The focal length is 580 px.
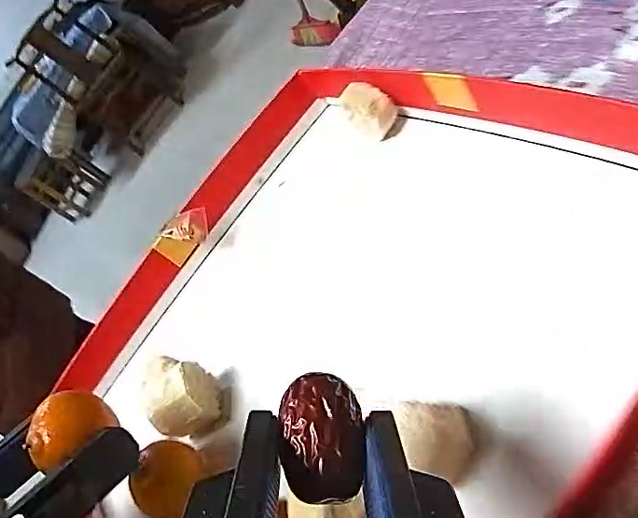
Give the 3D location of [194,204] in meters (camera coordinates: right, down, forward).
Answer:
(-0.072, -0.031, 0.326)

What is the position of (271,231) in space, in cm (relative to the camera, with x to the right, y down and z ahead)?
(-2.5, -1.4, 30.1)

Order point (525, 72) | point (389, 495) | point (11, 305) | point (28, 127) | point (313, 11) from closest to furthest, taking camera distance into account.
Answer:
point (389, 495), point (525, 72), point (11, 305), point (313, 11), point (28, 127)

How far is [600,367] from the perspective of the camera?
0.148 m

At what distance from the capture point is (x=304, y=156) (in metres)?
0.319

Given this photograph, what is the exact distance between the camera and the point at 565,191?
0.618 feet

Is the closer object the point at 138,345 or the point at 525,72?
the point at 525,72

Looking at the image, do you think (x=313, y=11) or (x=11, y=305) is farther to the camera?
(x=313, y=11)

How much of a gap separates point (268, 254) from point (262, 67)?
100.31 inches

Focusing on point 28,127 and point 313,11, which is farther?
point 28,127

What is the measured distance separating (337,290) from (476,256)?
0.065m

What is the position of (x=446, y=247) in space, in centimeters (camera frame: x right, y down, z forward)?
(4.8, -0.4, 21.4)

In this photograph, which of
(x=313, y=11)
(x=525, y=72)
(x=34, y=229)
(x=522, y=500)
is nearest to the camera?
(x=522, y=500)

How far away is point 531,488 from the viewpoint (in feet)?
0.463

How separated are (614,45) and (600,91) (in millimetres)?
27

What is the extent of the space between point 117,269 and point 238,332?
8.358 feet

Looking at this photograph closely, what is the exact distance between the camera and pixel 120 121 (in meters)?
3.390

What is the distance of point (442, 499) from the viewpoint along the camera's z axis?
0.292ft

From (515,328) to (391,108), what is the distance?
0.136 meters

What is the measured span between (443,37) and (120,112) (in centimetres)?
344.0

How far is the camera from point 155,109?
347.9 centimetres

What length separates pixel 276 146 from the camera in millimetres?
337

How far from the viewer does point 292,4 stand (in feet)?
9.512
